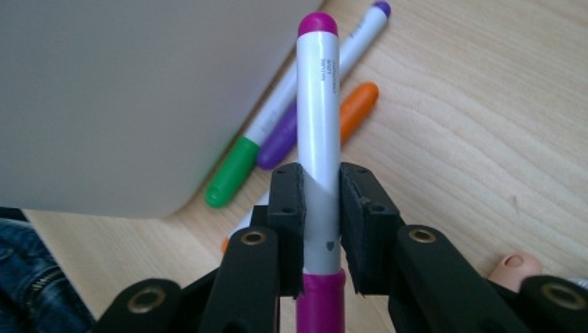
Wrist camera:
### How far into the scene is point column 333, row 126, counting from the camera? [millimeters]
About 108 mm from the camera.

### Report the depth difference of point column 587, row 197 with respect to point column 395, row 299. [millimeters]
Estimated 85 mm.

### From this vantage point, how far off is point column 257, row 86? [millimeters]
It's roughly 183 mm from the lens.

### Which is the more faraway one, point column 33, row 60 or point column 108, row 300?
The farther one is point column 108, row 300.

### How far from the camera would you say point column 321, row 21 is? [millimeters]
About 111 mm from the camera.

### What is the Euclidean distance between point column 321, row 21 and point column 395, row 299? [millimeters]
It comes to 95 mm.

